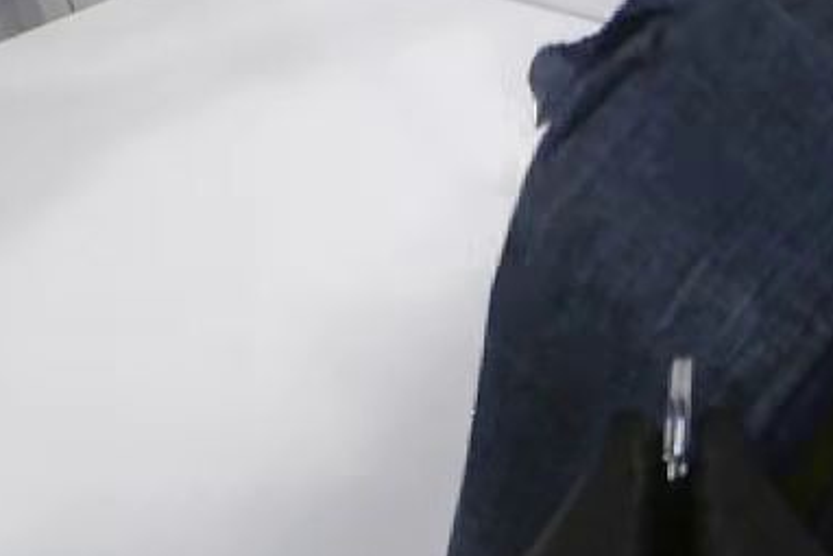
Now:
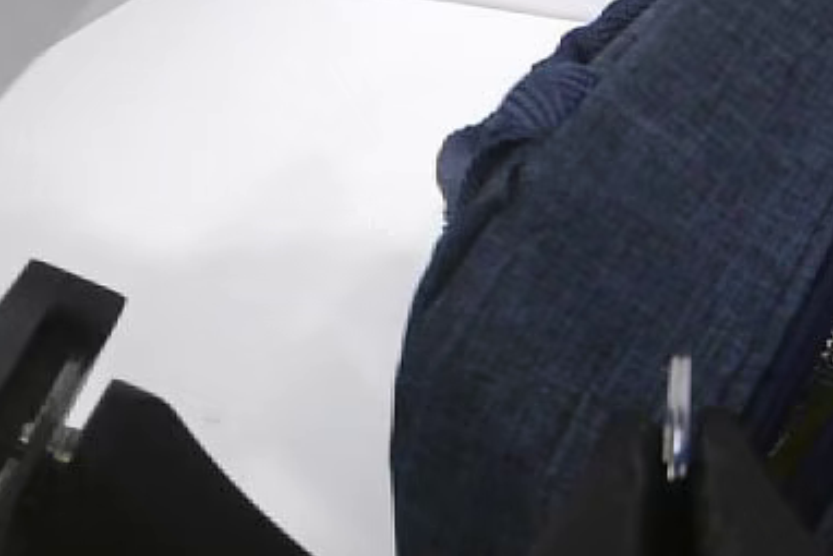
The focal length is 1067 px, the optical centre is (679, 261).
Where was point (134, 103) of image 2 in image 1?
[198, 53]
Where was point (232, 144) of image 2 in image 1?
[290, 102]
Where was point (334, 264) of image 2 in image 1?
[380, 221]
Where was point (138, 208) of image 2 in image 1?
[191, 147]
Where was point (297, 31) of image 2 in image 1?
[366, 9]
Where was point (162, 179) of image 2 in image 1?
[218, 125]
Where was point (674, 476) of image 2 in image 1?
on the gripper
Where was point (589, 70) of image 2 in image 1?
out of view
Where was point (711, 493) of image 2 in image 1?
on the gripper
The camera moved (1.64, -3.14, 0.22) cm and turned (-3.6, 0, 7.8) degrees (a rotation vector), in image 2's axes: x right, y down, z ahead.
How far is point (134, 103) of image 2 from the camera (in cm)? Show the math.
Same point in image 1: (198, 53)
Lens distortion: small
With the camera's turn undone = (198, 53) rotated by (3.6, 0, -7.8) degrees = (163, 51)
Shift in y = 51 - 103 = -52 px
Pixels from centre = 51 - 261 = -210 px
Depth = (focal length * move down - pixels from centre * move ahead) / shift = (1067 * (-3.14) - (-210) * 0.22) / (-52) = (-3350.38 - (-46.2)) / (-52) = -3304.18 / (-52) = 63.5 cm
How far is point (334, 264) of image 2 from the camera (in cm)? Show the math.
Same point in image 1: (380, 221)
Lens distortion: small
With the camera's turn undone = (380, 221) rotated by (3.6, 0, -7.8) degrees = (372, 195)
Shift in y = 195 - 264 = -69 px
Pixels from centre = 195 - 261 = -66 px
Depth = (focal length * move down - pixels from centre * move ahead) / shift = (1067 * (-3.14) - (-66) * 0.22) / (-69) = (-3350.38 - (-14.52)) / (-69) = -3335.86 / (-69) = 48.3 cm
